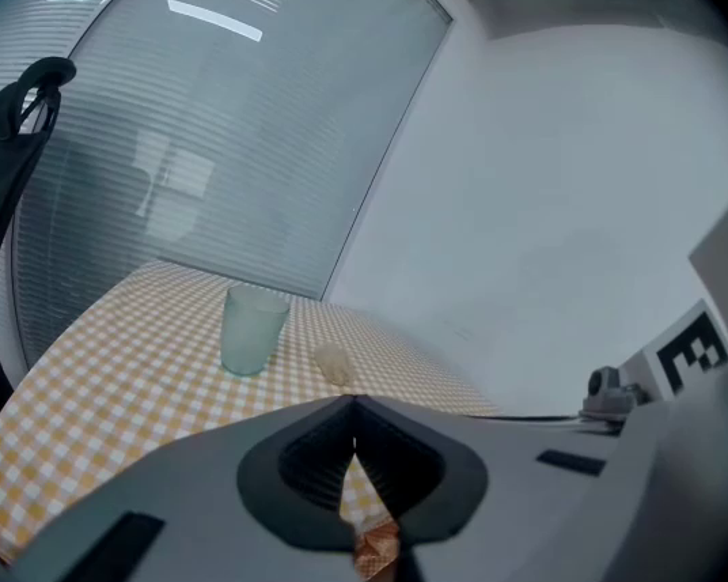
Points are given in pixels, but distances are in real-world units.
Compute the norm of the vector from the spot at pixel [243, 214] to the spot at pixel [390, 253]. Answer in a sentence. The actual distance between the spot at pixel [243, 214] and the spot at pixel [390, 253] is close to 54.6 centimeters.
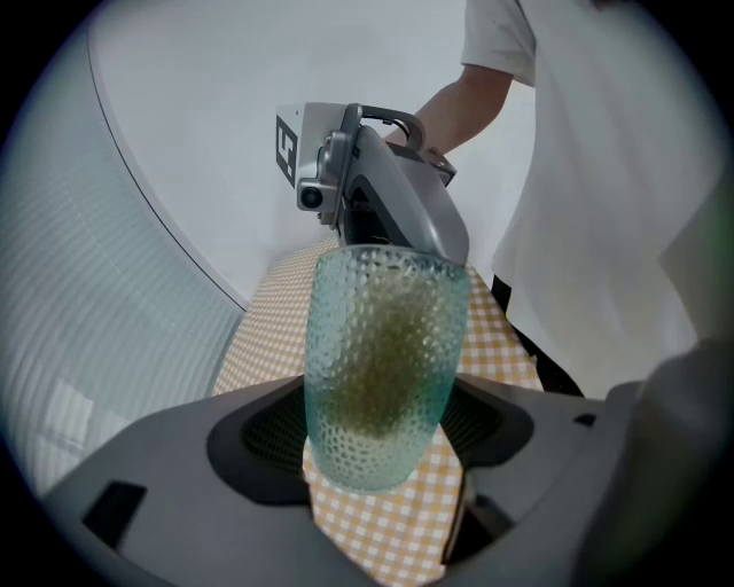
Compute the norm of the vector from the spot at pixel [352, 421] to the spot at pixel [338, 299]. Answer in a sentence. The actual distance between the spot at pixel [352, 421] and the spot at pixel [338, 299] is close to 5.7 centimeters.
